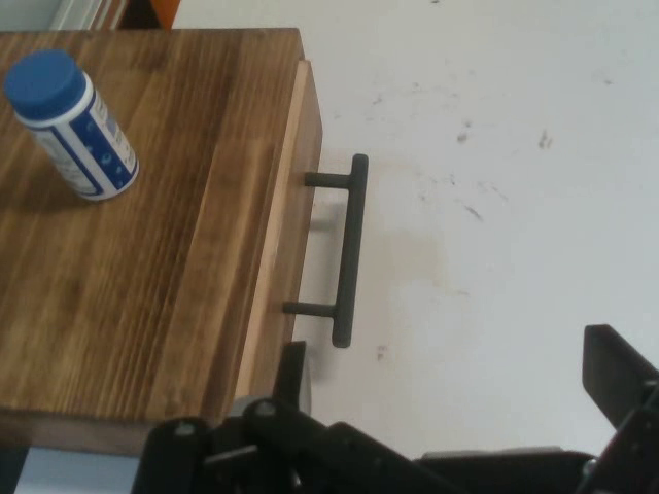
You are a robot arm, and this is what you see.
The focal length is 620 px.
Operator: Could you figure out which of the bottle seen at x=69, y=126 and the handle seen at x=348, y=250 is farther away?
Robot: handle
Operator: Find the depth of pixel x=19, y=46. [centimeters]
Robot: 58.3
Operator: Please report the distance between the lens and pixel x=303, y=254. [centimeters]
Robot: 57.9
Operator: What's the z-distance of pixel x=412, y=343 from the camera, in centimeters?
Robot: 53.9
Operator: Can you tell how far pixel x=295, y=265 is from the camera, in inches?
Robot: 21.3
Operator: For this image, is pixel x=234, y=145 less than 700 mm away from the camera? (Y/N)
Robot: Y
